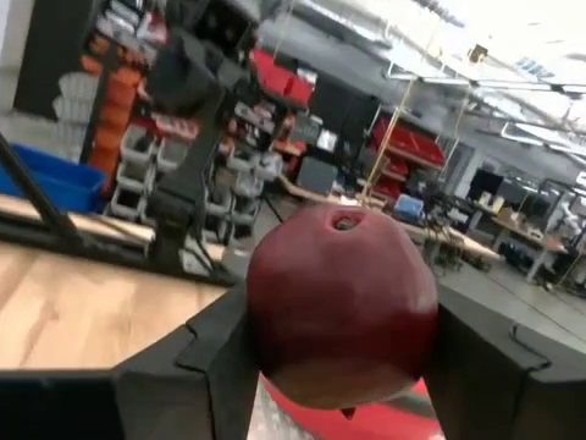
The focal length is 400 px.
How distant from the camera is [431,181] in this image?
537.9 cm

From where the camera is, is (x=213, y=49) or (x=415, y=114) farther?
(x=415, y=114)

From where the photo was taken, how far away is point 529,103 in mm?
4951

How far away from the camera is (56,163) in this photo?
2249 millimetres

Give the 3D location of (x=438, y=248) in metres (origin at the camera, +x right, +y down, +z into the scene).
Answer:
(1.155, 0.227, 3.103)

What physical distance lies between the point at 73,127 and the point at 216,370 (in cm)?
282.0

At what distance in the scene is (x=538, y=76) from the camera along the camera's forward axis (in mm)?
4748

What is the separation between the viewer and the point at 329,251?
79 millimetres

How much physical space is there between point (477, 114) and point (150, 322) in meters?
5.66

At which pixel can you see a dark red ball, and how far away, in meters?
(343, 304), 0.075 meters

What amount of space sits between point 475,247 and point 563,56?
2995 millimetres

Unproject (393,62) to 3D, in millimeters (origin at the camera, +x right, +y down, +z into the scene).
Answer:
(1311, -2043, 5107)

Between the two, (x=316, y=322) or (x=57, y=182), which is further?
(x=57, y=182)

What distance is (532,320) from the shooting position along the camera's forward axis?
13.293ft

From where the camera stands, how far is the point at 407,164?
5223 mm

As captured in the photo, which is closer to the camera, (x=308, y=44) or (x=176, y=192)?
(x=176, y=192)

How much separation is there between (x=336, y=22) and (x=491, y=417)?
5.48 m

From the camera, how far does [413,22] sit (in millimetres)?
4789
